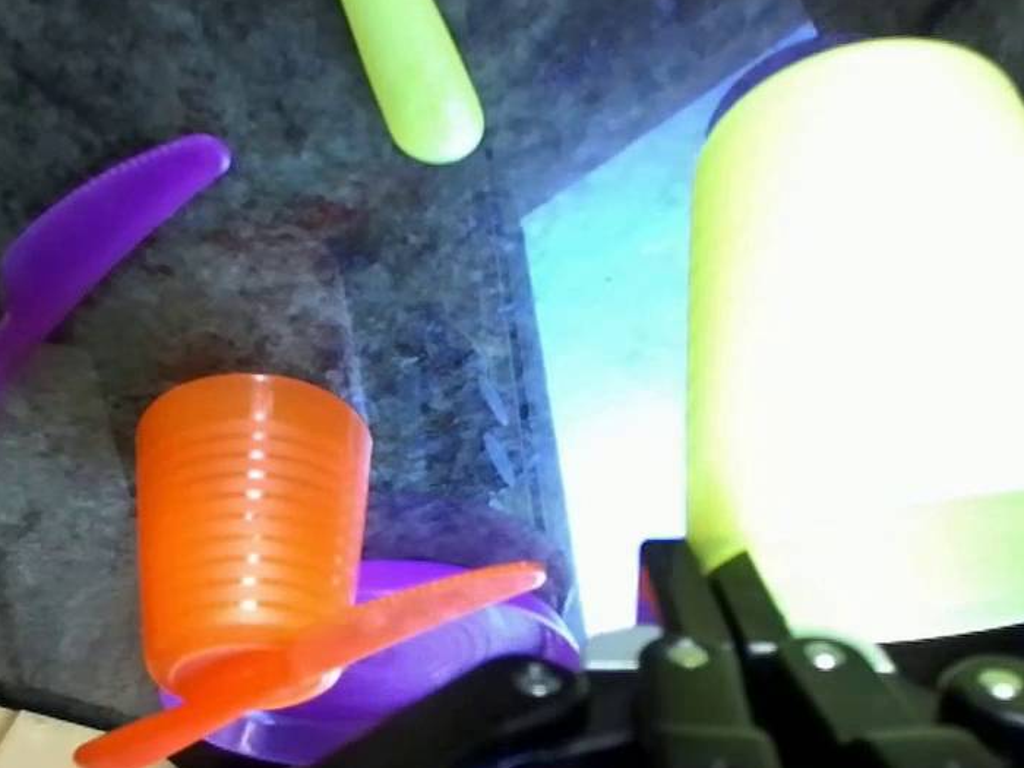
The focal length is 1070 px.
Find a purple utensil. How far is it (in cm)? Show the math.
Location: (72, 245)
Opposite edges: (1, 262), (62, 319)
Apparent size = sqrt((62 - 1)**2 + (319 - 262)**2) = 83 px
Real size ~ 2.1 cm
Depth = focal length * real size / apparent size = 1070 * 2.1 / 83 = 27.1 cm
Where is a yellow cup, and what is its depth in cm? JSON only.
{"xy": [944, 464], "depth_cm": 13.3}
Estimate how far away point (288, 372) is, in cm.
32.9
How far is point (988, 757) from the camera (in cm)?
10.0
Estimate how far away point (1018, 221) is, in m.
0.154
